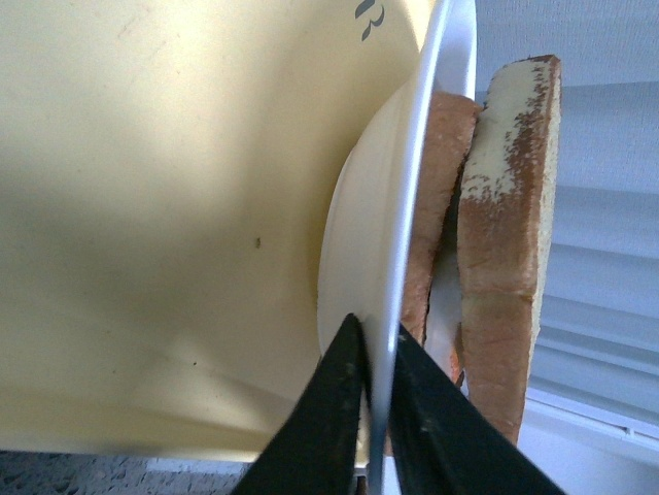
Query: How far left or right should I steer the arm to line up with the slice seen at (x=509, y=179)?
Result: 0.035 m to the right.
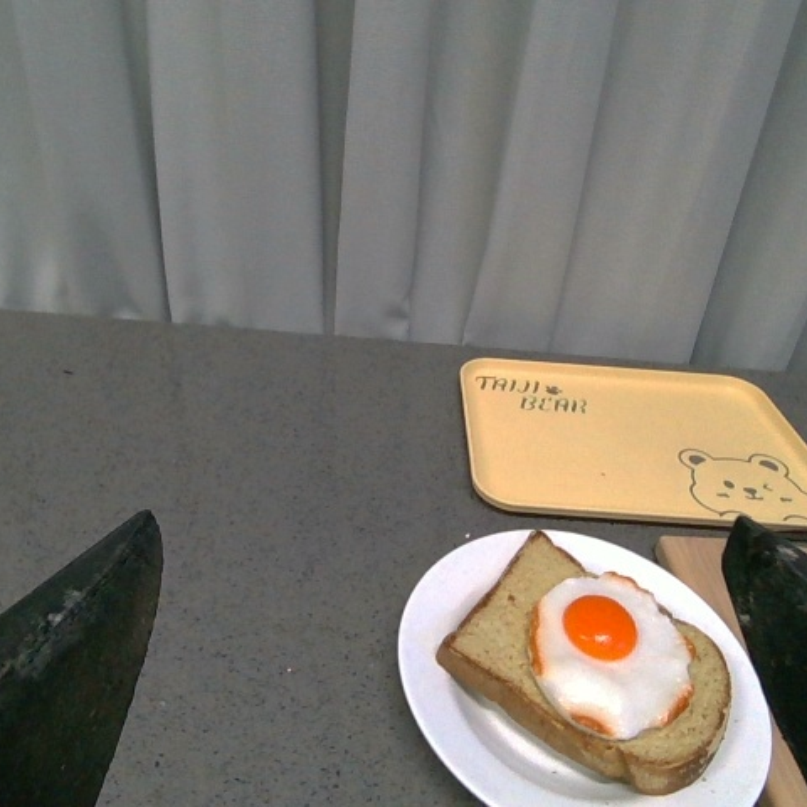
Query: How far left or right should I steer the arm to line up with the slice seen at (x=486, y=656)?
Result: 0.047 m to the right.
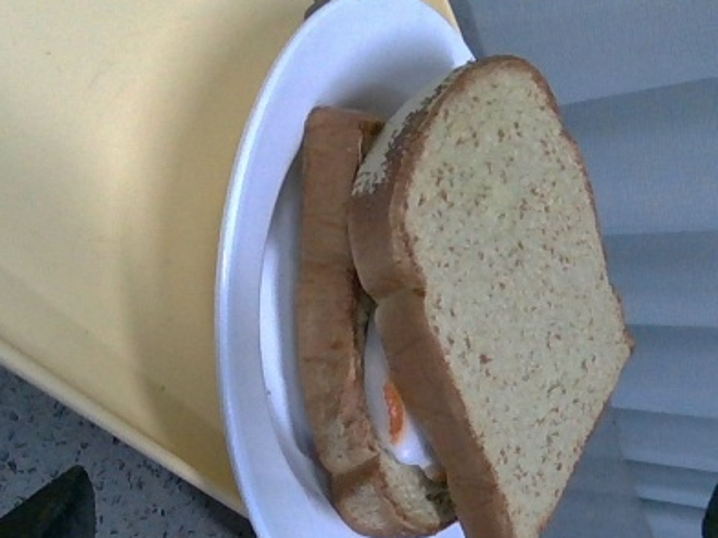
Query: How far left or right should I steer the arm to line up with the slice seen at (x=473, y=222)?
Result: 0.029 m to the right.
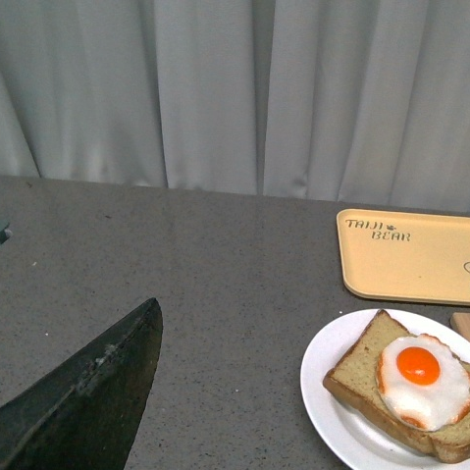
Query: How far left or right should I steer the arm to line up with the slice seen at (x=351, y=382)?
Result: 0.048 m to the right.
